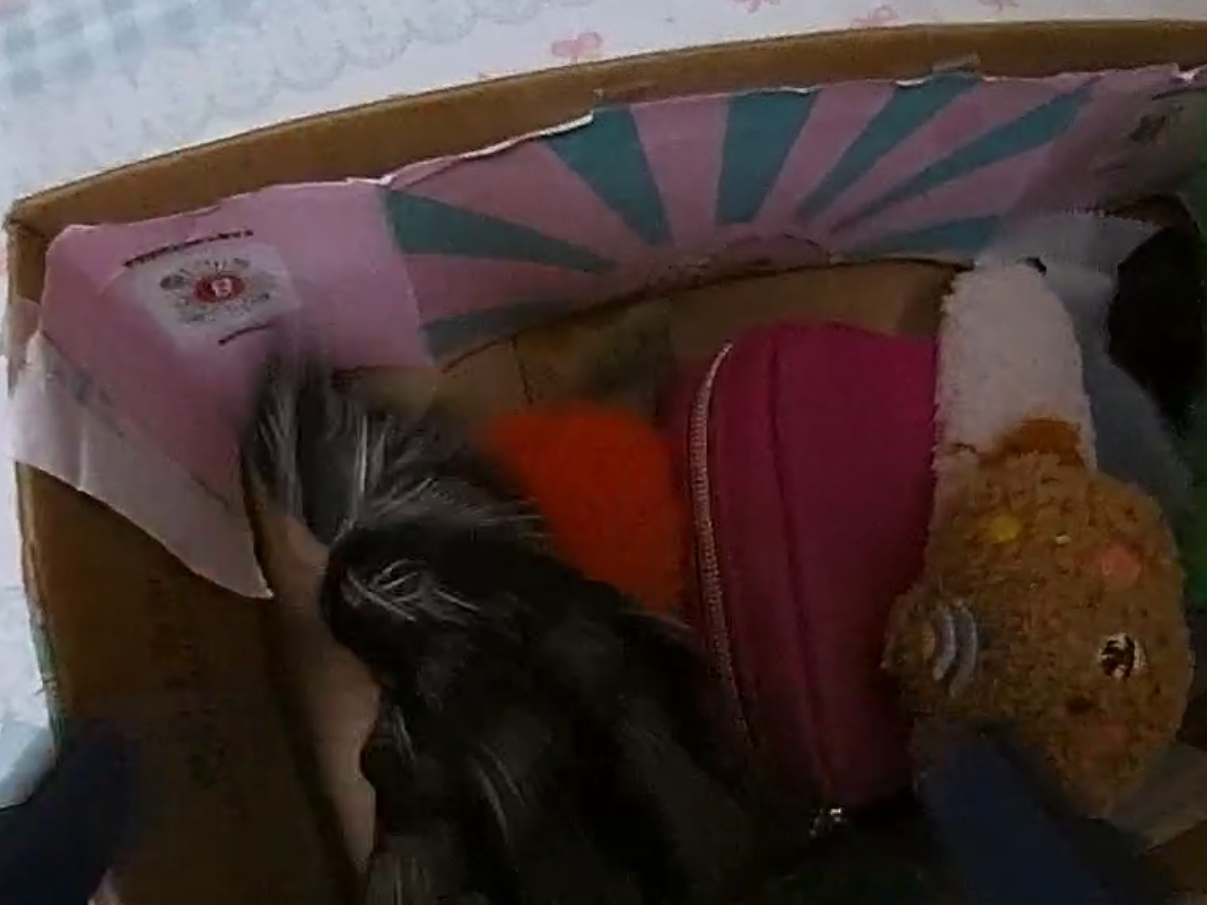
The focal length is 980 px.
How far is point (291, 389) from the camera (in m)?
0.213
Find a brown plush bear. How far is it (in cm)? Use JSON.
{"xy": [1045, 624], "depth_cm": 13.9}
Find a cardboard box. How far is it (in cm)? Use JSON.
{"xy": [232, 894], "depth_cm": 15.6}
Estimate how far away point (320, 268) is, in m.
0.182
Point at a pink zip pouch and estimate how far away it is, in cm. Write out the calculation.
Location: (809, 425)
Edge pixels: (794, 795), (804, 322)
Size in the image = sqrt((804 - 794)^2 + (795 - 322)^2) = 473 px
True size ≈ 9.1 cm
Depth = focal length * true size / size in the image = 980 * 9.1 / 473 = 18.9 cm
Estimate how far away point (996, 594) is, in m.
0.146
